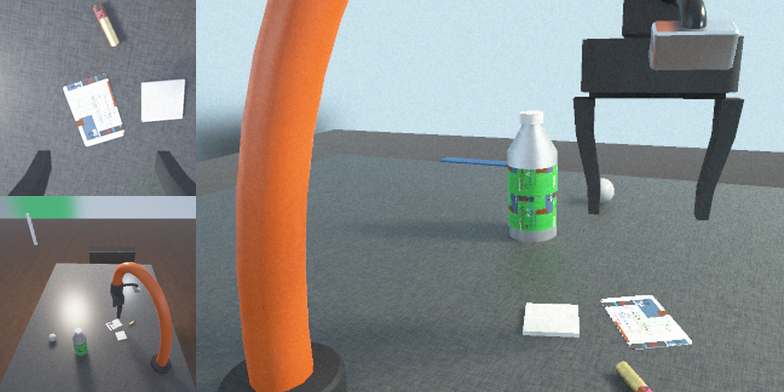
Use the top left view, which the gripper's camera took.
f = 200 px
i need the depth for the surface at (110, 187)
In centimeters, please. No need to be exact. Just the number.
29
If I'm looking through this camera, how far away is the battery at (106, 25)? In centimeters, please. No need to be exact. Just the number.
21
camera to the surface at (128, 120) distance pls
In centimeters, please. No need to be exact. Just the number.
25
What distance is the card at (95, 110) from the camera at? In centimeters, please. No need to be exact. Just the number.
25
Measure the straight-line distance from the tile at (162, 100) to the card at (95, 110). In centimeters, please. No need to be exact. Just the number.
8
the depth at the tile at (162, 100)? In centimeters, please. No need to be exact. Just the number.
24
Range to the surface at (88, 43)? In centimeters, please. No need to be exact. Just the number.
22
